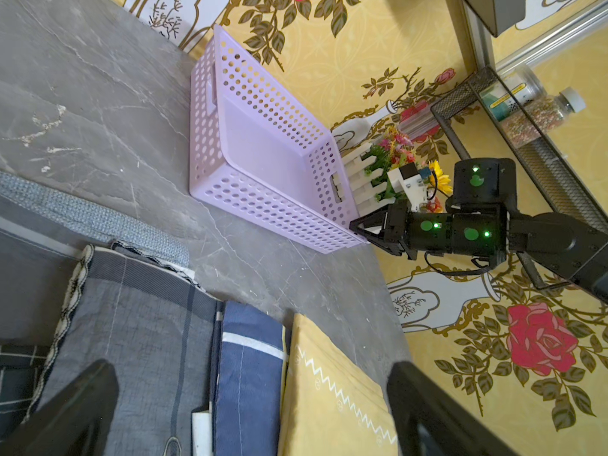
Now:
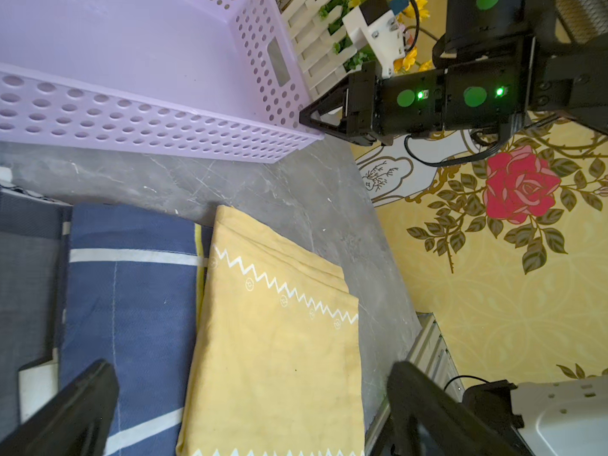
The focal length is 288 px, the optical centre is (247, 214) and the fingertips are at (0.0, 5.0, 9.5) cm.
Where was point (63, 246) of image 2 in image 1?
[217, 328]
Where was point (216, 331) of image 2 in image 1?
[299, 417]
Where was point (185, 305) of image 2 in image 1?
[274, 390]
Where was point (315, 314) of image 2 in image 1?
[362, 426]
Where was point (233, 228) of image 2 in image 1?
[308, 333]
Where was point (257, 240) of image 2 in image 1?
[322, 347]
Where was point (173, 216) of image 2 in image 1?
[272, 318]
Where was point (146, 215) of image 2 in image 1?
[258, 315]
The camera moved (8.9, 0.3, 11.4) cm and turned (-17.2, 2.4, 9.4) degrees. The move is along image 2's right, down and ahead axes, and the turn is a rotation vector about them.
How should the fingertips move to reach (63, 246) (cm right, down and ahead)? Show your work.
Same point in image 1: (217, 328)
Lens distortion: small
Without the rotation = (217, 328) rotated by (17.2, -2.4, -9.4) degrees = (218, 241)
Disparity in x = 218 - 63 = 155 px
Pixels from centre = 218 - 247 = -29 px
Depth = (focal length × move right - pixels from centre × move ahead) / disparity = (288 × 8.9 - (-29) × 11.4) / 155 = (2563.2 - (-330.6)) / 155 = 2893.8 / 155 = 18.7 cm
Right of the camera ≈ -12.1 cm
Down from the camera ≈ 1.9 cm
Offset = (right, down, depth) - fingertips = (-12.1, 1.9, 18.7) - (0.0, 5.0, 9.5) = (-12.1, -3.1, 9.2) cm
Between the fingers? no
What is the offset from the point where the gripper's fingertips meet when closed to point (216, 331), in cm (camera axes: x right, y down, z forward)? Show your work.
Same point in image 1: (299, 417)
Lens distortion: small
Without the rotation = (299, 417) rotated by (17.2, -2.4, -9.4) degrees = (302, 299)
Disparity in x = 302 - 216 = 86 px
Pixels from centre = 302 - 247 = 55 px
Depth = (focal length × move right - pixels from centre × move ahead) / disparity = (288 × 8.9 - 55 × 11.4) / 86 = (2563.2 - 627) / 86 = 1936.2 / 86 = 22.5 cm
Right of the camera ≈ -2.5 cm
Down from the camera ≈ 8.6 cm
Offset = (right, down, depth) - fingertips = (-2.5, 8.6, 22.5) - (0.0, 5.0, 9.5) = (-2.5, 3.6, 13.0) cm
Between the fingers? no
